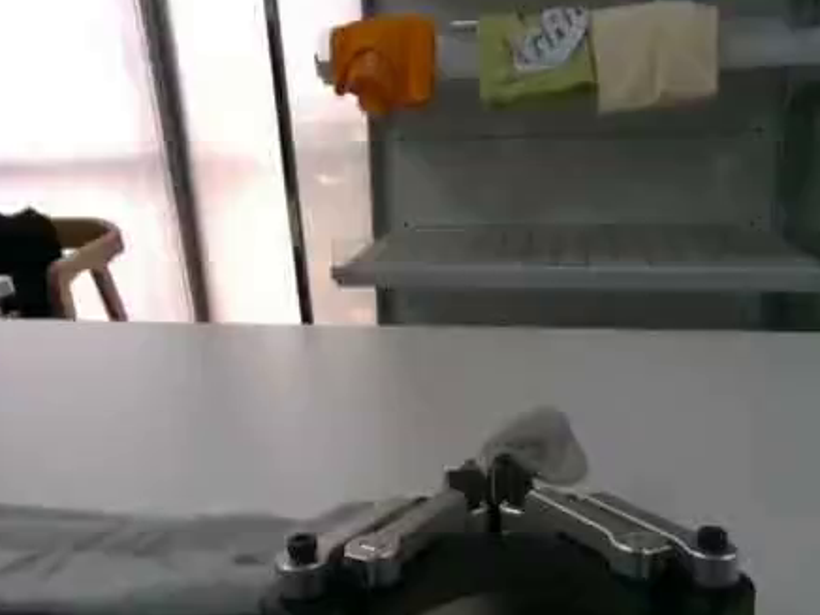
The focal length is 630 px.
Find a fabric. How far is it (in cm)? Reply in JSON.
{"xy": [533, 47], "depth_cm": 101.2}
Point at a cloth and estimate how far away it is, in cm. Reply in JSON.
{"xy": [655, 36], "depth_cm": 97.9}
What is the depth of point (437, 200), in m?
1.49
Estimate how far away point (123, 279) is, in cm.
203.7
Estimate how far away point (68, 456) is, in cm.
40.2
